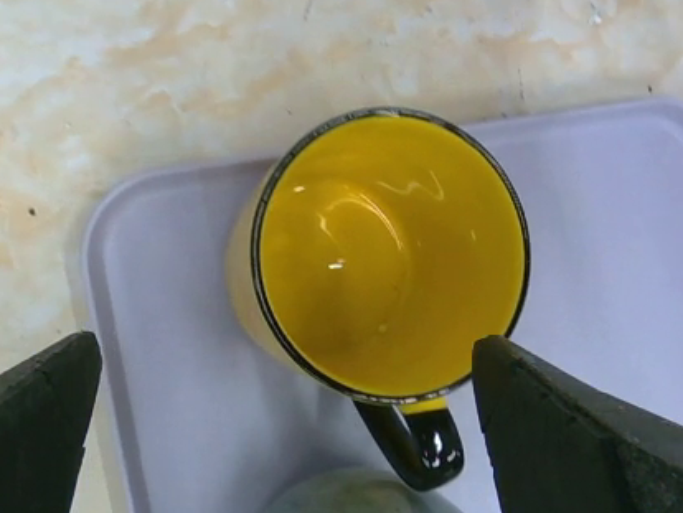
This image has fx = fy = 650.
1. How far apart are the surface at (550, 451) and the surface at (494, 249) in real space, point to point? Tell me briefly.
About 111 mm.
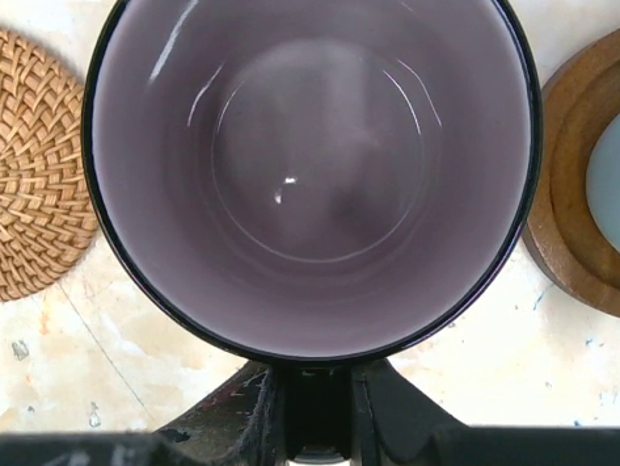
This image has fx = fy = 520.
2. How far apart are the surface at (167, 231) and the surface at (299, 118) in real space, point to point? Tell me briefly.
About 50 mm.
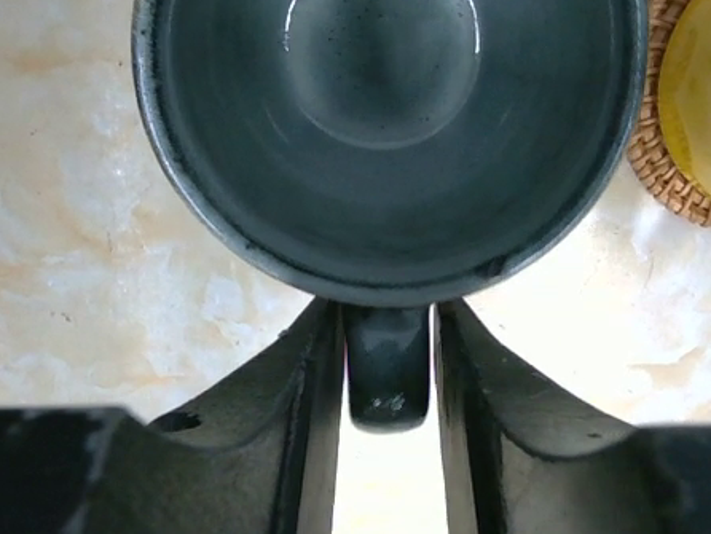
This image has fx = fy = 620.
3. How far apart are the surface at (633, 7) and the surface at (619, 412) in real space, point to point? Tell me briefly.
About 173 mm.
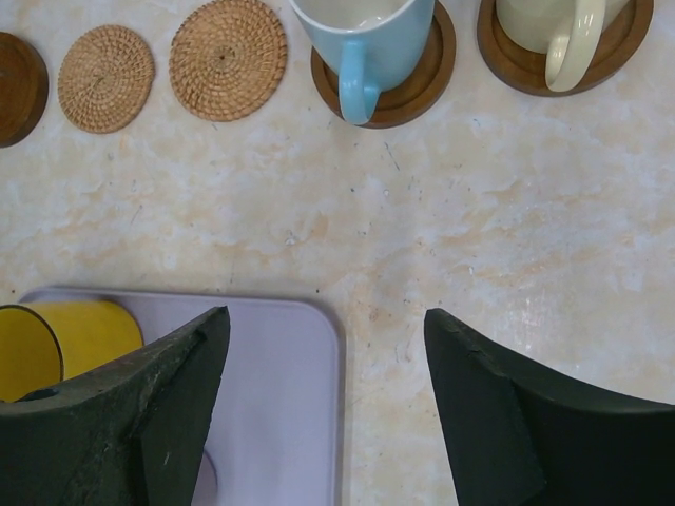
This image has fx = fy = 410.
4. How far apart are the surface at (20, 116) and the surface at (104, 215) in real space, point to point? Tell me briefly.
About 129 mm.
